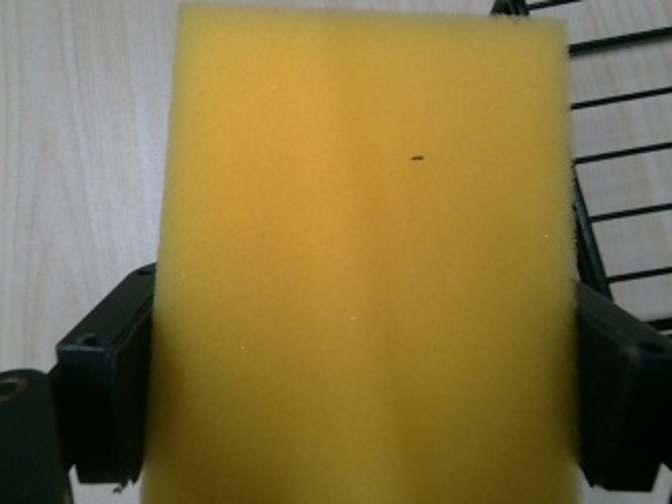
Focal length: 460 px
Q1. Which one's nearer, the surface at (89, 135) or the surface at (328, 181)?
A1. surface at (328, 181)

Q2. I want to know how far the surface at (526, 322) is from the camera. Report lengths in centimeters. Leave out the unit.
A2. 7.3

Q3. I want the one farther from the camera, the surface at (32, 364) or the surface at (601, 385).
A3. surface at (32, 364)

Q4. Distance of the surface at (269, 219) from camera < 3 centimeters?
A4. nope

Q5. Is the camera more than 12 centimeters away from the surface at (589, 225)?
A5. yep

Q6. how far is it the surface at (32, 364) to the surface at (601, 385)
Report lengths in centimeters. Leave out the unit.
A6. 17.5

